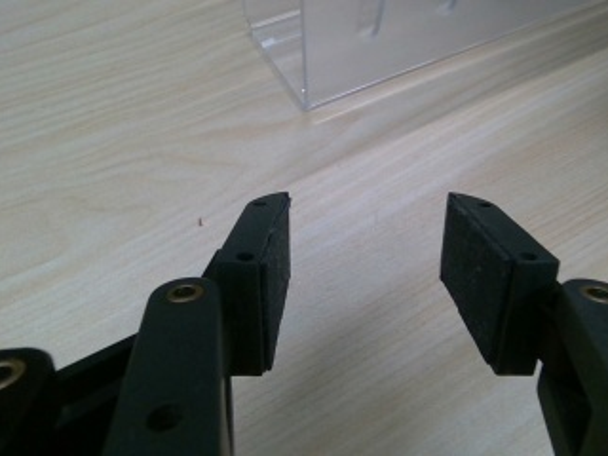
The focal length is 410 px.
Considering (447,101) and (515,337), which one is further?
(447,101)

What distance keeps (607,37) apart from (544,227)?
13.2 cm

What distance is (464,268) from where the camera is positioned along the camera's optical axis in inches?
3.67

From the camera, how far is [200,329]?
0.213 feet

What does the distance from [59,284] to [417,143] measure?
0.481ft

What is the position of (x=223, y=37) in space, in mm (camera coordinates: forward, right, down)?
(213, -40, -97)

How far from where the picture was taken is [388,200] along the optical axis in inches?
6.35

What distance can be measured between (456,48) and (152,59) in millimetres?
147

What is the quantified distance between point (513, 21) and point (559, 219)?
0.110 metres

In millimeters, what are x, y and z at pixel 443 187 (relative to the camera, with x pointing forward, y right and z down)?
(163, 57, -17)

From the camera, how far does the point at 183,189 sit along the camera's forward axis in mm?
168

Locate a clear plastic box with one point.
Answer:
(384, 38)

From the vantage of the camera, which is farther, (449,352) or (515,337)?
(449,352)

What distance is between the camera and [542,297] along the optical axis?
74mm

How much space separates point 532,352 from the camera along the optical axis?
3.06 inches

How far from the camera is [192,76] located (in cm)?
19.9

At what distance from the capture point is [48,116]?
0.189 metres

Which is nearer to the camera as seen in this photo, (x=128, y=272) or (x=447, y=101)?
(x=128, y=272)
